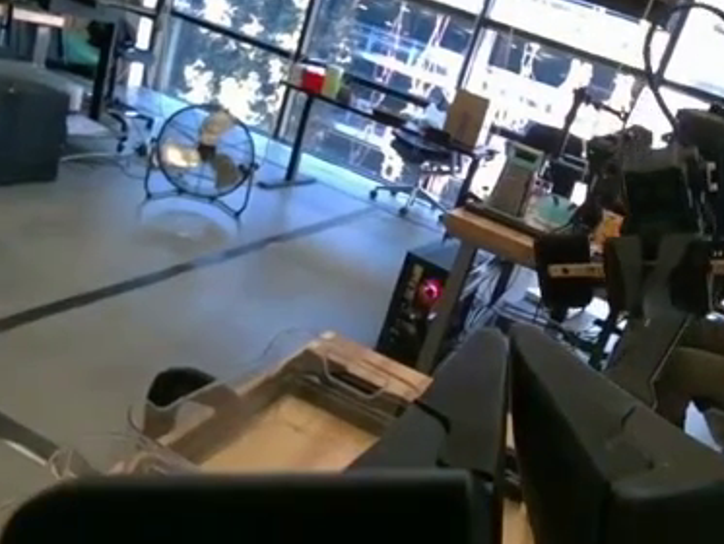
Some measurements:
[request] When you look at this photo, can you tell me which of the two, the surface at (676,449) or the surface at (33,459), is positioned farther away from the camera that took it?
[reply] The surface at (33,459).
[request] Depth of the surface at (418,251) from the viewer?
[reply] 2.65 meters.
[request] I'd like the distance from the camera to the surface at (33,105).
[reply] 3.28 meters.
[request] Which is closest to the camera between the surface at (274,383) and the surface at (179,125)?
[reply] The surface at (274,383).
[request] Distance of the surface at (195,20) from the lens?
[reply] 5.08 meters.
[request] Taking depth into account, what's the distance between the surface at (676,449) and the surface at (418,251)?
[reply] 2.60 meters.
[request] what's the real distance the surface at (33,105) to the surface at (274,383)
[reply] 3.07 meters.
